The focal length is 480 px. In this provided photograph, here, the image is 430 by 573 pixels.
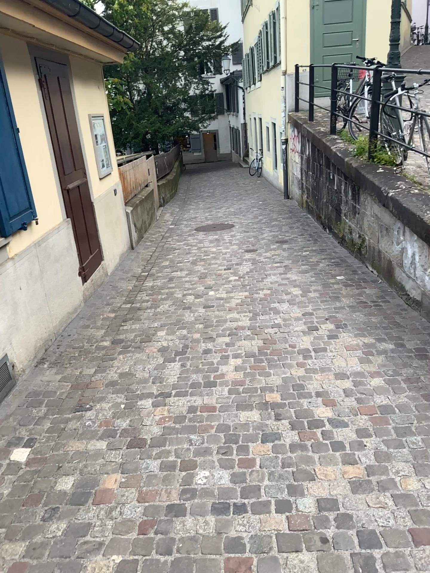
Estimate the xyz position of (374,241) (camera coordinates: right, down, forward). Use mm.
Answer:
(1557, -375, 4648)

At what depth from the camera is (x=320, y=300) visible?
434 cm

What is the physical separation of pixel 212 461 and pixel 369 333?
1.79m

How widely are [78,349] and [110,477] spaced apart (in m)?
1.67

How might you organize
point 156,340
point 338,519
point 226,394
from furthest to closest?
1. point 156,340
2. point 226,394
3. point 338,519

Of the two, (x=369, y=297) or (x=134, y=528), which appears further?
(x=369, y=297)

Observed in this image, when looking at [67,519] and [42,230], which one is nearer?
[67,519]

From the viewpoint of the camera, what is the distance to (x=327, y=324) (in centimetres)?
382

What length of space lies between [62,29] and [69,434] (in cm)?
342

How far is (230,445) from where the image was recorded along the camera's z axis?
7.99 ft

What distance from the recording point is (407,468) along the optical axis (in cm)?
216

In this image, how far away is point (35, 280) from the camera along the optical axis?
3697 mm

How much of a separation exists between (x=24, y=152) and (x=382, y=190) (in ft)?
10.1

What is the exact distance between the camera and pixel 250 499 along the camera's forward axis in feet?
6.76

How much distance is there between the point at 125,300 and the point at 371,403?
9.49 ft

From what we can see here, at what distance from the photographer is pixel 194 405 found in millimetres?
2838

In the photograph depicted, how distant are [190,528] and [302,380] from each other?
1.32 m

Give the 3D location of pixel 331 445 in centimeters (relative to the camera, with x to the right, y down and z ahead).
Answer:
(58, 82, 237)

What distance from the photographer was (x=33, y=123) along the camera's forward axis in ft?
13.1

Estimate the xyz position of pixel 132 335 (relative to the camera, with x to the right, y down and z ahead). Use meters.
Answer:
(-0.68, 0.46, 3.98)

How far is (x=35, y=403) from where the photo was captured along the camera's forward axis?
9.88 ft

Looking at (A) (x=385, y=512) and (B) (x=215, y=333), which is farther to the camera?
(B) (x=215, y=333)

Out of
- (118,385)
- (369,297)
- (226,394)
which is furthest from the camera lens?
(369,297)
